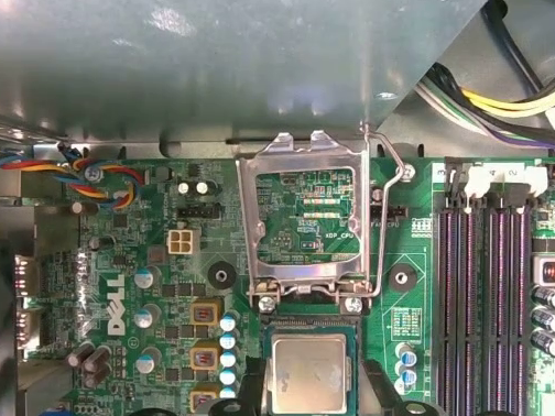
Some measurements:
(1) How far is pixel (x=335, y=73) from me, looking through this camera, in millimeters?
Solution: 92mm
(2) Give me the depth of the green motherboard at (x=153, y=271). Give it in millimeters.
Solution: 185mm
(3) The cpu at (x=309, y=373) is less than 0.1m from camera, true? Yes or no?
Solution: no
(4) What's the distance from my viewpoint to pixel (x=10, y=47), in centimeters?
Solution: 7.8cm
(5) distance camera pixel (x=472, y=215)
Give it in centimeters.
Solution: 17.2cm
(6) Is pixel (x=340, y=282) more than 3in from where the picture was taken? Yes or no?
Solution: yes
